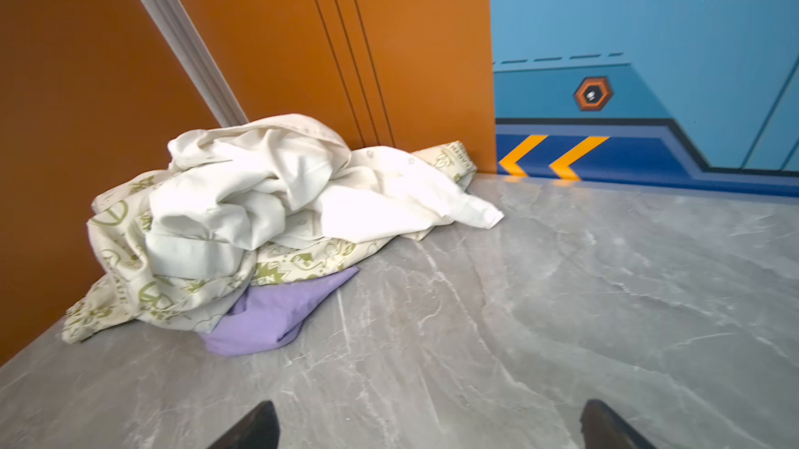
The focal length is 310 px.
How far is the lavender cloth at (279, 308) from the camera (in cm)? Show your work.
Actual size ≈ 7.0 cm
Edge pixels: (275, 285), (287, 343)
Size in the image = √((287 - 275)² + (343 - 285)²) = 59 px
Distance from the camera = focal length · actual size / size in the image = 310 · 7.0 / 59 = 36.8 cm
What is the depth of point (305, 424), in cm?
29.7
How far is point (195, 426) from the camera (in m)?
0.318
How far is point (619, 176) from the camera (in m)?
0.471
